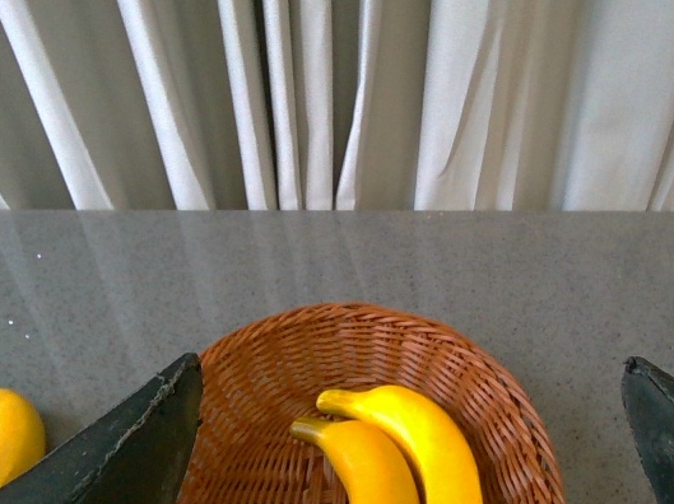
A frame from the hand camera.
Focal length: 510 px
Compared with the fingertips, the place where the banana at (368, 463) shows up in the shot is lower.
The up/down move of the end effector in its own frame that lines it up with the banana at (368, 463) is 17.6 centimetres down.
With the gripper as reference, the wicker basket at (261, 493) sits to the left.
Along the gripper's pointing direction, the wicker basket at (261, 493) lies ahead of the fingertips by 12.0 centimetres.
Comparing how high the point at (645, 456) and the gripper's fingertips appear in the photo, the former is lower.
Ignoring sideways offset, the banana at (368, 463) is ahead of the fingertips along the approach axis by 11.3 centimetres.
